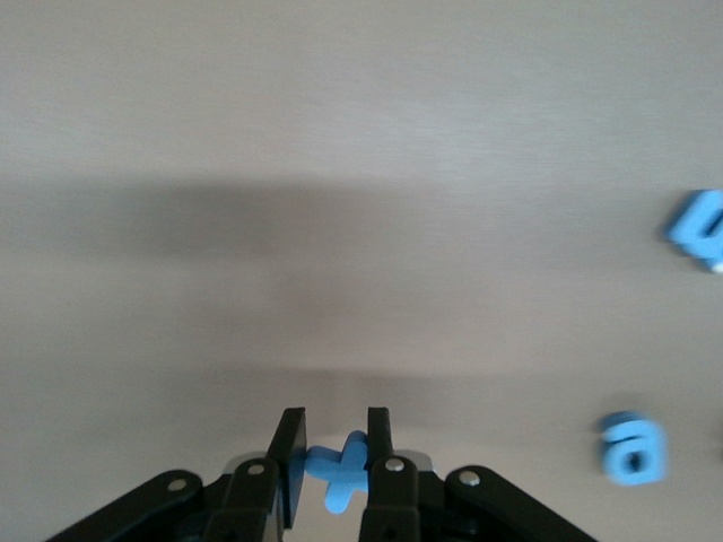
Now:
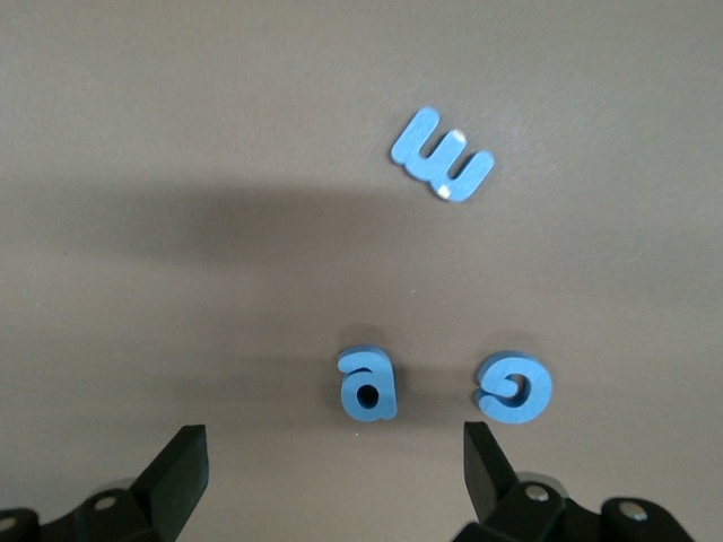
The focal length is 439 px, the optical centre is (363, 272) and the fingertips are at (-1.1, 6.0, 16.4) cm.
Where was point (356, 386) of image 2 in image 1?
[625, 453]
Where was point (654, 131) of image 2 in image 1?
out of view
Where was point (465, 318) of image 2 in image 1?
out of view
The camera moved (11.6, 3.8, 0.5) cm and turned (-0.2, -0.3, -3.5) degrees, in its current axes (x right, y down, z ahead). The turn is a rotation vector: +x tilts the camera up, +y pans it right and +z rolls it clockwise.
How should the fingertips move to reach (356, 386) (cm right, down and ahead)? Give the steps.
Same point in image 1: (625, 453)
Lens distortion: small
Corrected for the turn = (625, 453) rotated by (0.2, 0.3, 3.5) degrees = (616, 468)
Shift in x = 616 - 356 = 260 px
Pixels from centre = 616 - 363 = 253 px
Depth = (focal length × move right - pixels from centre × move ahead) / shift = (439 × 11.6 - 253 × 0.5) / 260 = (5092.4 - 126.5) / 260 = 4965.9 / 260 = 19.1 cm
Right of the camera = (x - centre x) × depth / focal length = (356 - 363) × 19.1 / 439 = -0.3 cm
Down from the camera = (y - centre y) × depth / focal length = (386 - 272) × 19.1 / 439 = 5.0 cm
Offset = (right, down, depth) - fingertips = (-0.3, 5.0, 19.1) - (-1.1, 6.0, 16.4) = (0.8, -1.0, 2.7) cm
Between the fingers? no
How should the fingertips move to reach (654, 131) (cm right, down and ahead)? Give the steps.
Same point in image 1: out of view, so can't triangulate
Depth ≈ 17.4 cm
Right of the camera ≈ 11.7 cm
Down from the camera ≈ -5.7 cm
Offset = (right, down, depth) - fingertips = (11.7, -5.7, 17.4) - (-1.1, 6.0, 16.4) = (12.8, -11.7, 1.0) cm
Between the fingers? no
